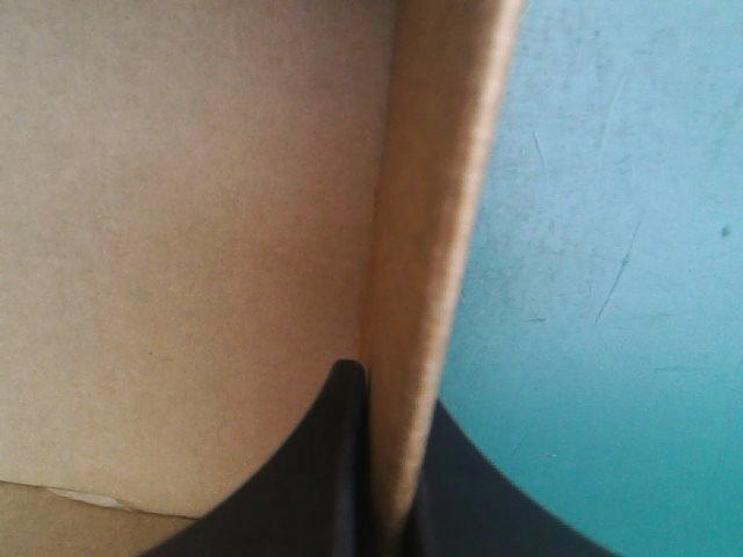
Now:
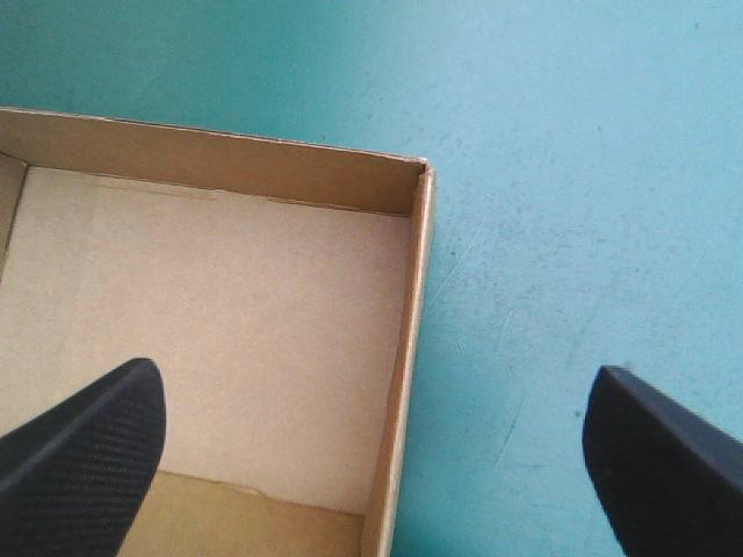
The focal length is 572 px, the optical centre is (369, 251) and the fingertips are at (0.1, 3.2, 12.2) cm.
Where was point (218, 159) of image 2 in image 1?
out of view
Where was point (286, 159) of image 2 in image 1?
out of view
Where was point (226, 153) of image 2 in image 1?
out of view
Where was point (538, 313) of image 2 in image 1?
[667, 78]
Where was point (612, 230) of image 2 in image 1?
out of view
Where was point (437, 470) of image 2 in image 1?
[510, 337]
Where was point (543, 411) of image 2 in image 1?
[673, 234]
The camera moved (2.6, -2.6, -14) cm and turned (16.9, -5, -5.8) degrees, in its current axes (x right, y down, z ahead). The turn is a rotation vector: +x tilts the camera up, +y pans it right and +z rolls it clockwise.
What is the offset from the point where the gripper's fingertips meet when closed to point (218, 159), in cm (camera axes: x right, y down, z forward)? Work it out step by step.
Match in image 1: out of view, so can't triangulate
Depth ≈ 30.4 cm
Right of the camera = (x - centre x) * depth / focal length = (218 - 369) * 30.4 / 572 = -8.0 cm
Down from the camera = (y - centre y) * depth / focal length = (159 - 251) * 30.4 / 572 = -4.9 cm
Offset = (right, down, depth) - fingertips = (-8.0, -4.9, 30.4) - (0.1, 3.2, 12.2) = (-8.1, -8.1, 18.2) cm
Would the fingertips close on that exact spot? no
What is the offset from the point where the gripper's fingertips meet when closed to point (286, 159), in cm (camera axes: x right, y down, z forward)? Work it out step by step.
Match in image 1: out of view, so can't triangulate
Depth ≈ 28.4 cm
Right of the camera = (x - centre x) * depth / focal length = (286 - 369) * 28.4 / 572 = -4.1 cm
Down from the camera = (y - centre y) * depth / focal length = (159 - 251) * 28.4 / 572 = -4.6 cm
Offset = (right, down, depth) - fingertips = (-4.1, -4.6, 28.4) - (0.1, 3.2, 12.2) = (-4.2, -7.8, 16.2) cm
Would the fingertips close on that exact spot? no
